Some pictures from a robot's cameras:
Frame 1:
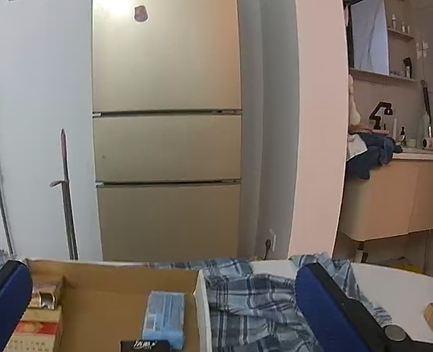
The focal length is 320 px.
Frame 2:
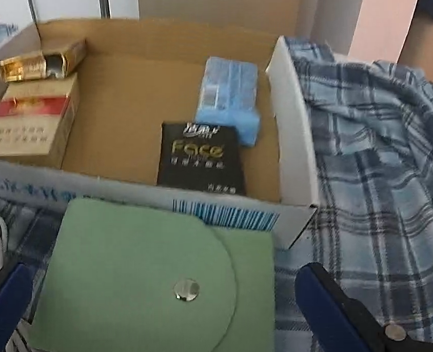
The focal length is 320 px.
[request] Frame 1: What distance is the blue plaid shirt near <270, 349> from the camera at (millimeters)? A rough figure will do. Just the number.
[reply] 288
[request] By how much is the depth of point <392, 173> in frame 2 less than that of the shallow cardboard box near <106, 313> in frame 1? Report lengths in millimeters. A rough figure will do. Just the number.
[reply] 118
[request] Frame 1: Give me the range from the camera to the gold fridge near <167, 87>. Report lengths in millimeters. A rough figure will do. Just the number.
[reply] 1037
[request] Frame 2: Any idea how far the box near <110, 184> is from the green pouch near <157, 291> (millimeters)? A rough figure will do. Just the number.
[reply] 51
